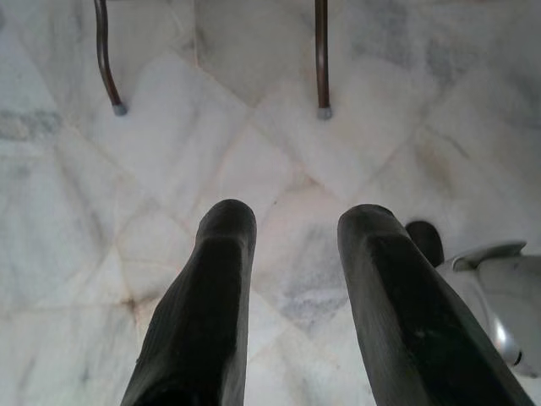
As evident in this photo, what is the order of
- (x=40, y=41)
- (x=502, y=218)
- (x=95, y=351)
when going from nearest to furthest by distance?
(x=502, y=218), (x=95, y=351), (x=40, y=41)

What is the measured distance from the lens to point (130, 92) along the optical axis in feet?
2.484

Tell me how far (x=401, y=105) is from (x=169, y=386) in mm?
664

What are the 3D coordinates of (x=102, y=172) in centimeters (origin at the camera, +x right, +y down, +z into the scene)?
(-37.1, -6.1, 76.4)

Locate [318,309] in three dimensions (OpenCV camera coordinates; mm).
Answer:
(88, 204, 649)

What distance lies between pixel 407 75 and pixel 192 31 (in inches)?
17.50

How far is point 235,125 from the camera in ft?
2.289

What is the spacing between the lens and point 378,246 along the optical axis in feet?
0.242

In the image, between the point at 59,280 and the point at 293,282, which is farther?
the point at 59,280

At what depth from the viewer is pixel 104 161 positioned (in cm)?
76.5

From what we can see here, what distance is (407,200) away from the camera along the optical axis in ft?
2.044

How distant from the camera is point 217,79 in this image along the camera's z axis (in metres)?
0.712

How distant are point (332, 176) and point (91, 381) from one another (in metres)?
0.679

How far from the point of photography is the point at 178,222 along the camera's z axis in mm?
714

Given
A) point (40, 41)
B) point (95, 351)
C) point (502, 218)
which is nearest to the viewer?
point (502, 218)

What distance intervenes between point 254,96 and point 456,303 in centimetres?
67.2

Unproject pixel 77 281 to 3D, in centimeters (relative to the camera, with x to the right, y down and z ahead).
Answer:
(-42.9, 17.8, 76.8)

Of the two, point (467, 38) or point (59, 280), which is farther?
point (59, 280)

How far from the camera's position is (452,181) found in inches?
23.96

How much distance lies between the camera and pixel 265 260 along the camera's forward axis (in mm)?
673

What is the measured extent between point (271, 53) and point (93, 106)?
419 mm

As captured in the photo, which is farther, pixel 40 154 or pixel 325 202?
pixel 40 154

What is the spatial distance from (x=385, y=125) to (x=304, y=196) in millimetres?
198
